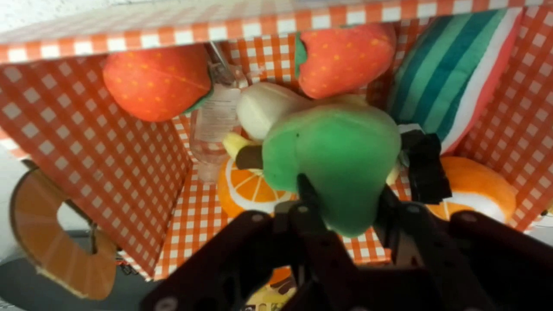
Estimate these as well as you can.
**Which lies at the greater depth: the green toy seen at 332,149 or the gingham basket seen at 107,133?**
the gingham basket

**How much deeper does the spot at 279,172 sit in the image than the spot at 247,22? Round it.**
It's 8 cm farther away.

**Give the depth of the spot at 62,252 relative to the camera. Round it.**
Estimated at 15 cm.

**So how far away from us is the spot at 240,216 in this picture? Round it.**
Depth: 12 cm.

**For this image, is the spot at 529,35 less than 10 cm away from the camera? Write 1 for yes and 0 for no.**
0

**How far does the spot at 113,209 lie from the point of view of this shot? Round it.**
About 19 cm from the camera.

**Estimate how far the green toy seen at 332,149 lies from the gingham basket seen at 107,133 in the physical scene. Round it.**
About 13 cm, straight-line.

